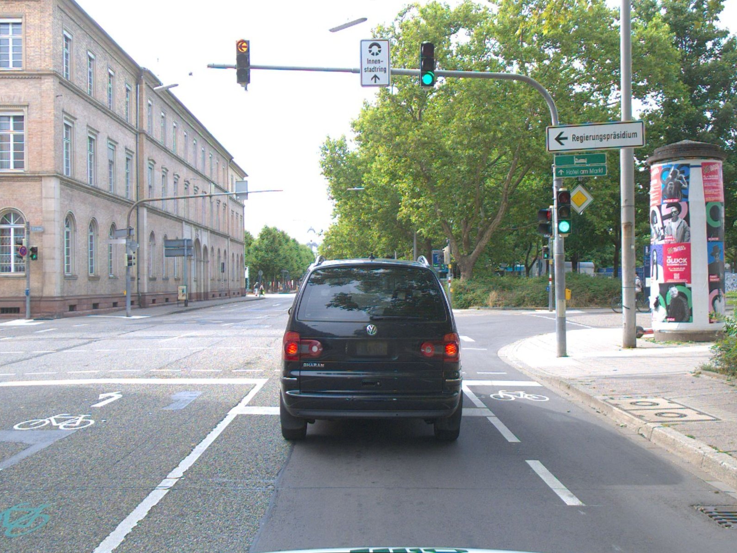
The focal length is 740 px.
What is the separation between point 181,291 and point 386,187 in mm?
15984

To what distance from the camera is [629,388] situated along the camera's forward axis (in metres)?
9.94

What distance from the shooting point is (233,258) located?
262 feet

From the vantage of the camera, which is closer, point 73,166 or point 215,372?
point 215,372

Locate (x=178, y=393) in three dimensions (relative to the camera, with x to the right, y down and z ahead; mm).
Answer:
(-2604, 1527, 10191)

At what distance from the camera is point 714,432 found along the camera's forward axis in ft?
23.3

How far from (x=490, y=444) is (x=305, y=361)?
200 centimetres

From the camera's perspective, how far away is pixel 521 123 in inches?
1298

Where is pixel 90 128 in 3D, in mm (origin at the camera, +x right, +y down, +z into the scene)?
(-13648, -6906, 36423)

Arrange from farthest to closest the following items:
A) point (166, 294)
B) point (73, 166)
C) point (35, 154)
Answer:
point (166, 294)
point (73, 166)
point (35, 154)

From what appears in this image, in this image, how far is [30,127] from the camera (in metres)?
32.1

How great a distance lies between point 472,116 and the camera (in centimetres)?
3275

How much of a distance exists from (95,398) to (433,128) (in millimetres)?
28369

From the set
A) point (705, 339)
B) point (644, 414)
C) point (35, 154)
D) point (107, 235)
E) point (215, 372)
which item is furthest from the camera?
point (107, 235)

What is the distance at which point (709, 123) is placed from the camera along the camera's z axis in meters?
36.4

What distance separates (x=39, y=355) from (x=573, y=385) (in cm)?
1161

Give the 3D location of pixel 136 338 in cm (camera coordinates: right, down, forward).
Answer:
(-630, 160, 2019)

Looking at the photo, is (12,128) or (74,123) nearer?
(12,128)

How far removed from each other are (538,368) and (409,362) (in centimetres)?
723

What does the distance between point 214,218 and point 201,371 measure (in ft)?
184

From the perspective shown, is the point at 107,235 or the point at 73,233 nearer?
the point at 73,233

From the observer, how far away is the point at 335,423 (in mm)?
6712

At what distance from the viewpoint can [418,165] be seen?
3554cm
